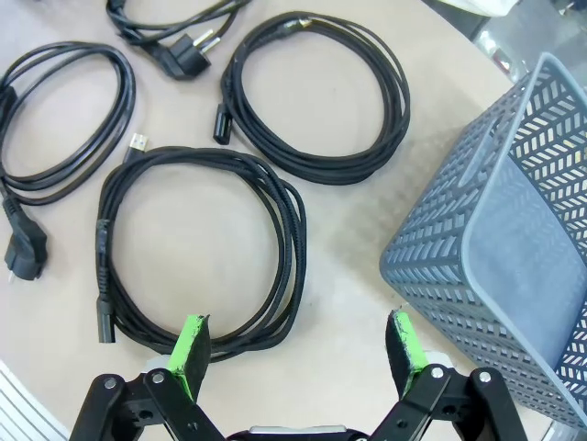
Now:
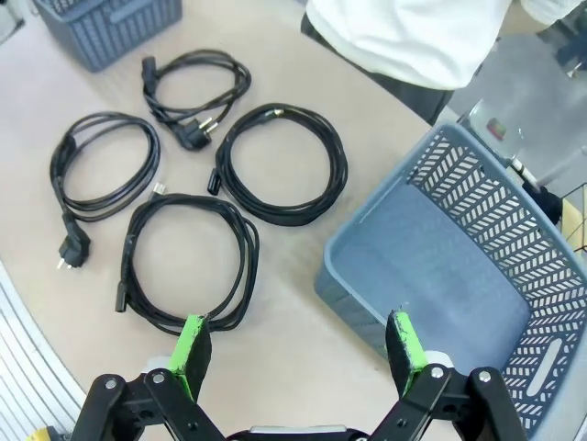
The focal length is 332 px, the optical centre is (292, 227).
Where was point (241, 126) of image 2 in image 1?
[255, 40]
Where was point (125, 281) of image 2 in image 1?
[106, 296]
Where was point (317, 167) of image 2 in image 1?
[367, 102]
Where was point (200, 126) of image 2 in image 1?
[194, 43]
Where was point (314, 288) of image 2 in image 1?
[380, 272]
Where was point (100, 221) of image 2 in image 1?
[57, 202]
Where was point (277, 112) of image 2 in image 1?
[303, 23]
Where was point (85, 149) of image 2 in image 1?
[29, 99]
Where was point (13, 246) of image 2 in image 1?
out of view
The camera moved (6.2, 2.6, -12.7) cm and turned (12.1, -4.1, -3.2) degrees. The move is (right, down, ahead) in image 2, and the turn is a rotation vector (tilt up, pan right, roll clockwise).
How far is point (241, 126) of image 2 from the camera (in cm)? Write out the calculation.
Same point in image 1: (255, 40)
Lens distortion: too large to triangulate
Estimated depth: about 42.3 cm
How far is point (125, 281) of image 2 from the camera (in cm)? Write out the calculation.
Same point in image 1: (106, 296)
Lens distortion: too large to triangulate
Estimated depth: about 33.1 cm
